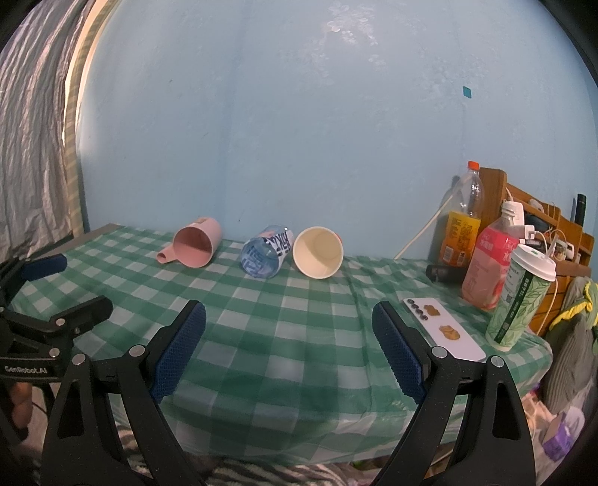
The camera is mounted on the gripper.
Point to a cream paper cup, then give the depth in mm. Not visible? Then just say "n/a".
x=318, y=252, 436mm
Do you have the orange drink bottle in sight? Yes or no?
yes
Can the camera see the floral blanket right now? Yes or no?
no
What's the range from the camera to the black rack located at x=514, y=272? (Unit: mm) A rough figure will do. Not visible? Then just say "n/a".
n/a
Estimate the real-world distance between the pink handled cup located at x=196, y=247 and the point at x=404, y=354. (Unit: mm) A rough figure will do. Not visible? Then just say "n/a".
416mm
